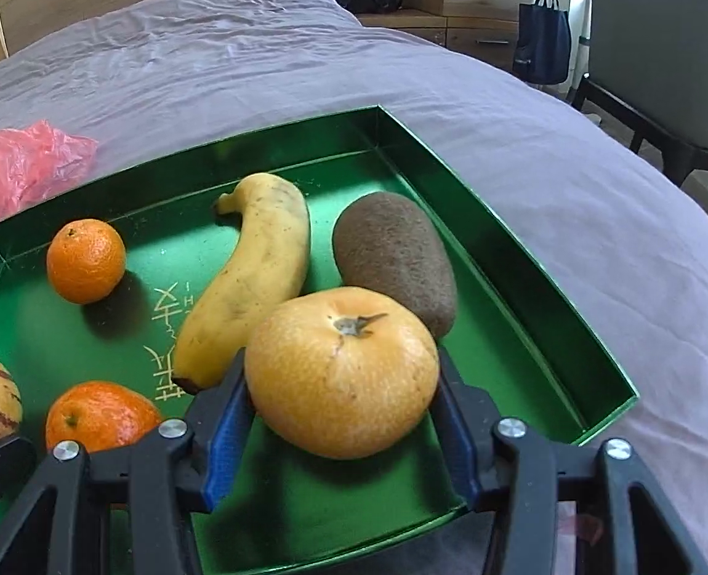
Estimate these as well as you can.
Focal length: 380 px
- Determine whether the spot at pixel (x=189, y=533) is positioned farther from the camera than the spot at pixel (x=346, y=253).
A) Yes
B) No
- B
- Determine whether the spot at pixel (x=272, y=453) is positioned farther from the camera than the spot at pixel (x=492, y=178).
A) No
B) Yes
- A
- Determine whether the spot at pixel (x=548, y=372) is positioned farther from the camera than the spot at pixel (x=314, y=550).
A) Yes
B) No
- A
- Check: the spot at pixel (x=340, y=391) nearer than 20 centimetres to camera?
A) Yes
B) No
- A
